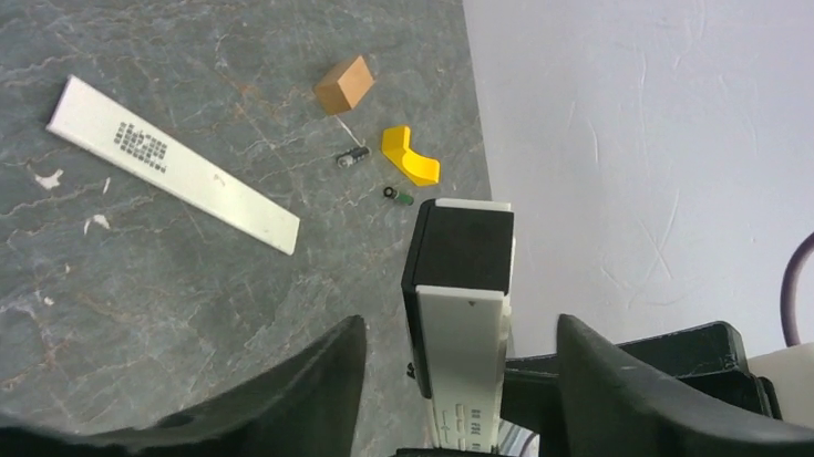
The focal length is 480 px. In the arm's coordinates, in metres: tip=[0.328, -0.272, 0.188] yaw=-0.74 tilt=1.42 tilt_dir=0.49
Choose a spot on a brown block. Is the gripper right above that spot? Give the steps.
Brown block: at (342, 87)
Going straight down, the gripper lands at: (106, 359)
Gap right in the image ≈ 0.105 m
Gap up in the image ≈ 0.217 m
Image right, in the arm's axes = (cos(yaw), sin(yaw)) = (cos(-0.74), sin(-0.74)) = (0.738, -0.674)
Image up, in the arm's axes = (-sin(yaw), cos(yaw)) = (0.674, 0.738)
Move = gap right × image right + gap up × image up = 0.105 × (0.738, -0.674) + 0.217 × (0.674, 0.738) = (0.224, 0.089) m
Goal = tip + move = (0.328, -0.272) + (0.224, 0.089) = (0.552, -0.183) m
Length of the move = √(0.224² + 0.089²) = 0.241 m
Lined up (within 0.02 m)? 0.241 ≥ 0.02, so no
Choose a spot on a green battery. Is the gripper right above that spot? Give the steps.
Green battery: at (398, 196)
Going straight down, the gripper lands at: (106, 359)
Gap right in the image ≈ 0.224 m
Gap up in the image ≈ 0.183 m
Image right, in the arm's axes = (cos(yaw), sin(yaw)) = (cos(-0.74), sin(-0.74)) = (0.738, -0.674)
Image up, in the arm's axes = (-sin(yaw), cos(yaw)) = (0.674, 0.738)
Move = gap right × image right + gap up × image up = 0.224 × (0.738, -0.674) + 0.183 × (0.674, 0.738) = (0.289, -0.016) m
Goal = tip + move = (0.328, -0.272) + (0.289, -0.016) = (0.617, -0.288) m
Length of the move = √(0.289² + (-0.016)²) = 0.289 m
Lined up (within 0.02 m)? 0.289 ≥ 0.02, so no
